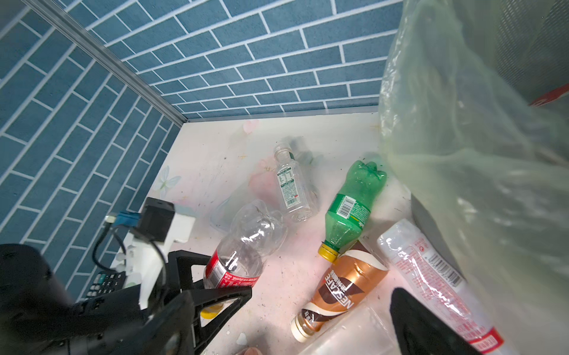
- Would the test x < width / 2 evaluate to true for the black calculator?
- yes
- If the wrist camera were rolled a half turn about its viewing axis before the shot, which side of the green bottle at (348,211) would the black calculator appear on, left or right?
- right
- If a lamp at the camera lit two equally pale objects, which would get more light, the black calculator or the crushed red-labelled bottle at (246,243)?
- the crushed red-labelled bottle
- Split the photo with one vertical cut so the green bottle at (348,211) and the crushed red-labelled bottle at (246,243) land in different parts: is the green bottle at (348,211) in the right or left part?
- right
